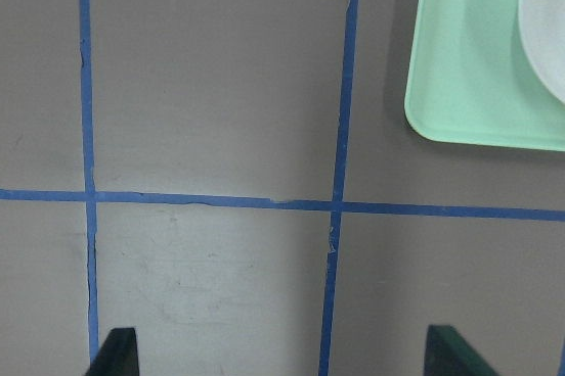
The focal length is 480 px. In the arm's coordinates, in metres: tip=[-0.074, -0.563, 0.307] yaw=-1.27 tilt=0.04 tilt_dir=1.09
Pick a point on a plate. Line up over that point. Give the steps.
Plate: at (540, 6)
Where the gripper would land: (275, 208)
Gap right in the picture: about 0.232 m
Gap up in the picture: about 0.175 m
Picture right, in the arm's axes = (cos(yaw), sin(yaw)) = (cos(-1.27), sin(-1.27)) = (0.296, -0.955)
Picture up, in the arm's axes = (-sin(yaw), cos(yaw)) = (0.955, 0.296)
Move = gap right * picture right + gap up * picture up = 0.232 * (0.296, -0.955) + 0.175 * (0.955, 0.296) = (0.236, -0.170) m
New position = tip + move = (-0.074, -0.563) + (0.236, -0.170) = (0.162, -0.733) m
Length of the move = sqrt(0.236^2 + (-0.170)^2) = 0.291 m
Lined up already (within 0.02 m)? 0.291 >= 0.02, so no
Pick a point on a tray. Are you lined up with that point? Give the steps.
Tray: at (475, 92)
Where the gripper would land: (275, 208)
Gap right in the picture: about 0.181 m
Gap up in the picture: about 0.104 m
Picture right, in the arm's axes = (cos(yaw), sin(yaw)) = (cos(-1.27), sin(-1.27)) = (0.296, -0.955)
Picture up, in the arm's axes = (-sin(yaw), cos(yaw)) = (0.955, 0.296)
Move = gap right * picture right + gap up * picture up = 0.181 * (0.296, -0.955) + 0.104 * (0.955, 0.296) = (0.153, -0.142) m
New position = tip + move = (-0.074, -0.563) + (0.153, -0.142) = (0.079, -0.705) m
Length of the move = sqrt(0.153^2 + (-0.142)^2) = 0.209 m
Lined up (within 0.02 m)? 0.209 >= 0.02, so no
